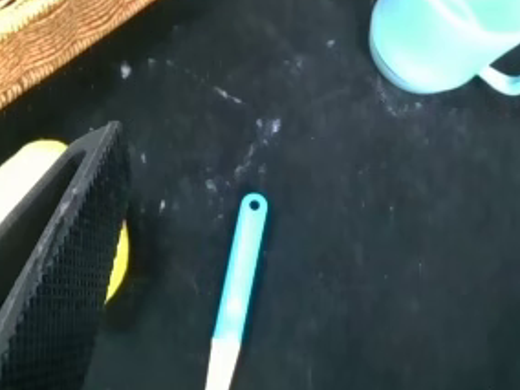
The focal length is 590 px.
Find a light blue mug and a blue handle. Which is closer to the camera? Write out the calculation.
Light blue mug: at (467, 0), depth ~ 34.9 cm
Blue handle: at (251, 211), depth ~ 31.4 cm
Comparison: 31.4 < 34.9
Closer: blue handle
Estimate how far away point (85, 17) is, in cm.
30.6
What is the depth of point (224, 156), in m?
0.337
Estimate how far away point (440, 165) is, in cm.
36.6
